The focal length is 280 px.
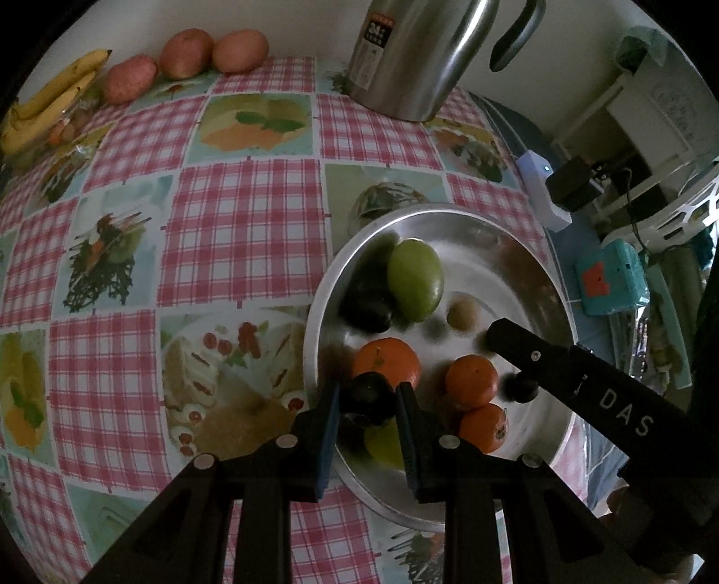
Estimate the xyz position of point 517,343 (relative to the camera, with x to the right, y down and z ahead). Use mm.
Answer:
(80, 14, 128)

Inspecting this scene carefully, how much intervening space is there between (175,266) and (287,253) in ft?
0.270

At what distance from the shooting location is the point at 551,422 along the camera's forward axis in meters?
0.186

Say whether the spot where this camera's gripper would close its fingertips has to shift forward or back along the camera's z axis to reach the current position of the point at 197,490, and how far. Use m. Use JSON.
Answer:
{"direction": "back", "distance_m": 0.079}

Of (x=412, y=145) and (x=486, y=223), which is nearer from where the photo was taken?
(x=486, y=223)

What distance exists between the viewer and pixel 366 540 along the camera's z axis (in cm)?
14.1

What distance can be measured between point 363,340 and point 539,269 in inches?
6.60

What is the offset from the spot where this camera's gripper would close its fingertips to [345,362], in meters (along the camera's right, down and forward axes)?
(-0.011, -0.006, 0.037)

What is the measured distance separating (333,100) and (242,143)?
122mm

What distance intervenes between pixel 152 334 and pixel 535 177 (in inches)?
16.73

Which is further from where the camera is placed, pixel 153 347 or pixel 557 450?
pixel 557 450

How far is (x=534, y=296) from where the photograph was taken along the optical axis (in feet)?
0.711

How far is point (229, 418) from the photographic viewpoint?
5.70 inches

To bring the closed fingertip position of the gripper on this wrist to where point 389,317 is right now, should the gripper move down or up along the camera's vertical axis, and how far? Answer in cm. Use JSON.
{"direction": "up", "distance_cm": 3.4}

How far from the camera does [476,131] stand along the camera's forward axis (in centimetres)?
29.1

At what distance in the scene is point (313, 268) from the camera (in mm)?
183

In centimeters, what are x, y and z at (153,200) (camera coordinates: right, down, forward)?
(-16.8, -9.2, 15.9)

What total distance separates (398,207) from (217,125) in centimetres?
19.2

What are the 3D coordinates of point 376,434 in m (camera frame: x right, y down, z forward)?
(0.007, 0.064, 0.140)

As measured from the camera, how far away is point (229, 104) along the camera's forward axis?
19.8cm

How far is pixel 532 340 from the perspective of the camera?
0.117 m

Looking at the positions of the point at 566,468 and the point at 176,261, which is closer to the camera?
the point at 176,261

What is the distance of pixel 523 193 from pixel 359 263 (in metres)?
0.260

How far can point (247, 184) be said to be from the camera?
184 mm

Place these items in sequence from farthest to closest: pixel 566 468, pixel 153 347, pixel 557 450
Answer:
1. pixel 566 468
2. pixel 557 450
3. pixel 153 347

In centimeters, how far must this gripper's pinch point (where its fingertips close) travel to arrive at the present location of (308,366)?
3.0

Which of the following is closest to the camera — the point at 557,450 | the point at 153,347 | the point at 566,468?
the point at 153,347
